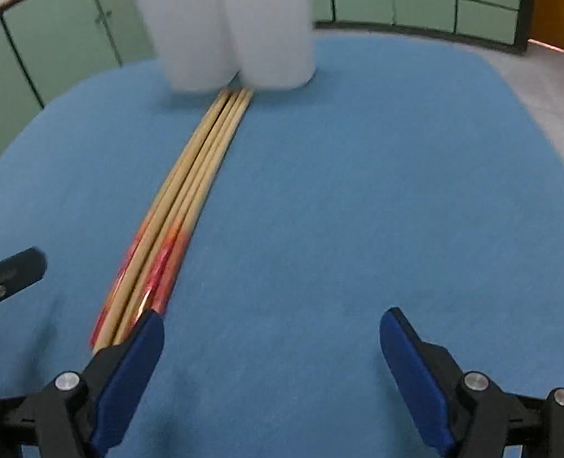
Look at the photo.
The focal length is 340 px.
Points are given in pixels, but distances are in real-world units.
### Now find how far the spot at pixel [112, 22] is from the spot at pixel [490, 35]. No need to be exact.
Looks like 203 centimetres.

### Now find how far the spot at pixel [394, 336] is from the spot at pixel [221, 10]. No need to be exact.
Looks like 26 centimetres.

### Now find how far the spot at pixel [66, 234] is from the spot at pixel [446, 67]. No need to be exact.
Looks like 36 centimetres.

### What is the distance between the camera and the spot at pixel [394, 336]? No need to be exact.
The camera is 10 centimetres from the spot at pixel [394, 336].

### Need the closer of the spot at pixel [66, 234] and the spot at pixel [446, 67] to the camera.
The spot at pixel [66, 234] is closest.

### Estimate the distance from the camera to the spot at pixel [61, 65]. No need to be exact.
Roughly 114 centimetres.

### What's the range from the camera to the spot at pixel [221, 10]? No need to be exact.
Somewhere near 23 centimetres.

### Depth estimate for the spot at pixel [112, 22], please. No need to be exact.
The spot at pixel [112, 22] sits about 130 centimetres away.

